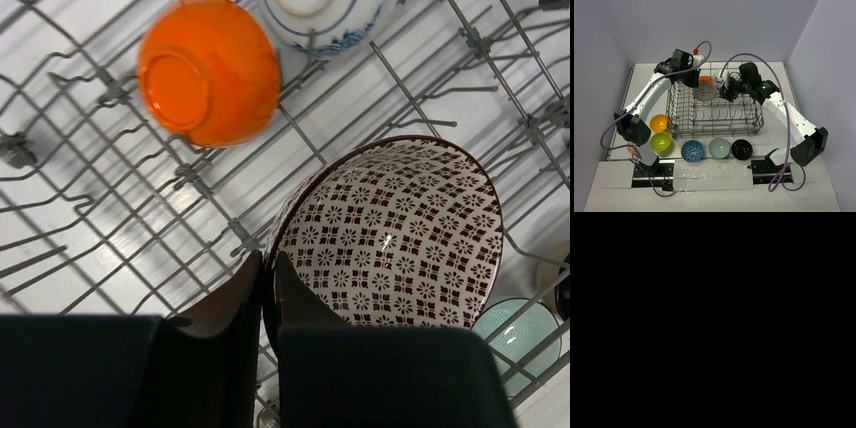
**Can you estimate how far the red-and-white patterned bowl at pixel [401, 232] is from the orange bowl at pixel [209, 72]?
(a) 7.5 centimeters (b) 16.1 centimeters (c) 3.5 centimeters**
b

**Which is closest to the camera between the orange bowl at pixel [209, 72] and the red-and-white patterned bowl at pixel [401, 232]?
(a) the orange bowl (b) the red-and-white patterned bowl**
b

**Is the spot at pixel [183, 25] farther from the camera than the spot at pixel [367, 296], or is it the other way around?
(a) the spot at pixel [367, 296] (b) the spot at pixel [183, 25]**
b

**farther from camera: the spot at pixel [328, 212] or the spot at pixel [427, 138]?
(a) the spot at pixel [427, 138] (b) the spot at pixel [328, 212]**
b

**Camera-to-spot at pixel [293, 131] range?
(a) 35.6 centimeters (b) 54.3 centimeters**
a

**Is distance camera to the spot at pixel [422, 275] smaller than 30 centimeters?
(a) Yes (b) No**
a

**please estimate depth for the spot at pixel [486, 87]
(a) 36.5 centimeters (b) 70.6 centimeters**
a

